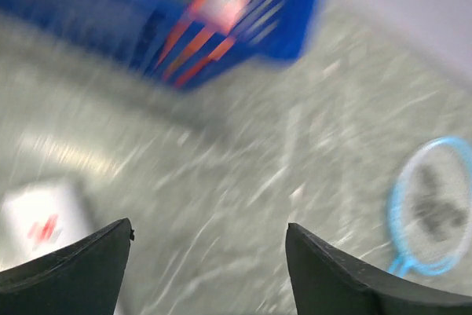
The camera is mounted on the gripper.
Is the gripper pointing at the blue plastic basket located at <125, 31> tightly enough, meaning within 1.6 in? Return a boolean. False
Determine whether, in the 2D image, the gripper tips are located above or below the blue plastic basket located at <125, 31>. Below
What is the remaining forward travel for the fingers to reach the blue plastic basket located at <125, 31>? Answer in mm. 184 mm
